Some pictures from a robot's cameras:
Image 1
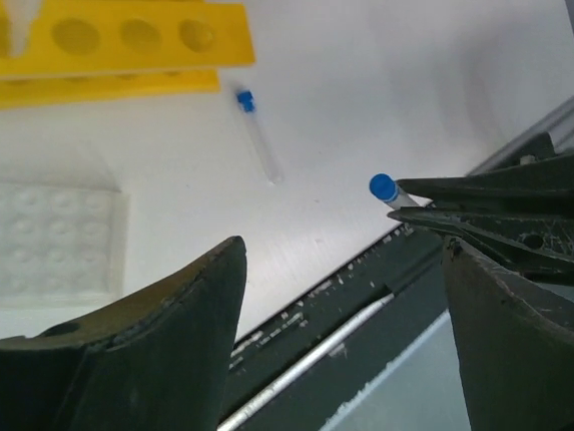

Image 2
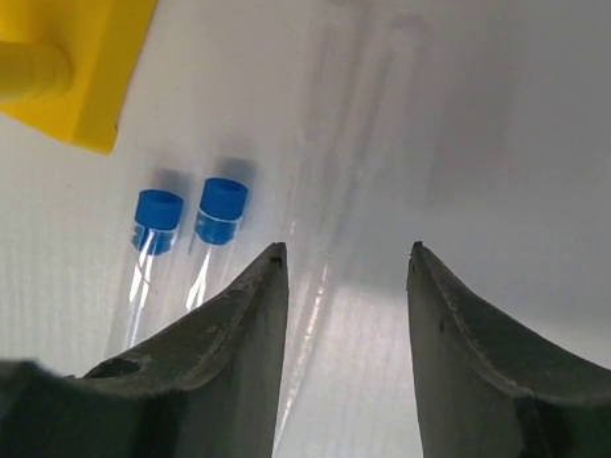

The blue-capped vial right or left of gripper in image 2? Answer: left
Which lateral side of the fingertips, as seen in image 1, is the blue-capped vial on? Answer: right
